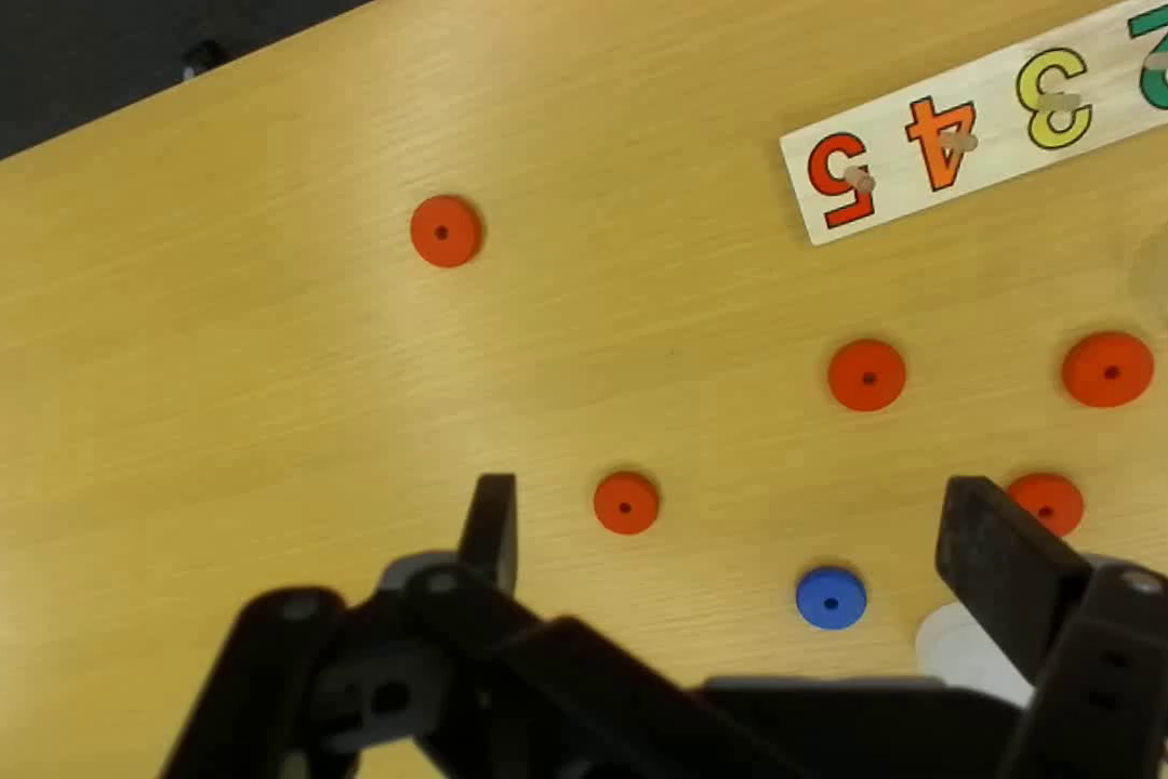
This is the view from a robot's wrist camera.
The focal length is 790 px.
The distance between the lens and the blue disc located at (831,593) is 449 mm.
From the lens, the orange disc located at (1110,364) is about 376 mm away.
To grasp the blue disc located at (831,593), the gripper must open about 38 mm.
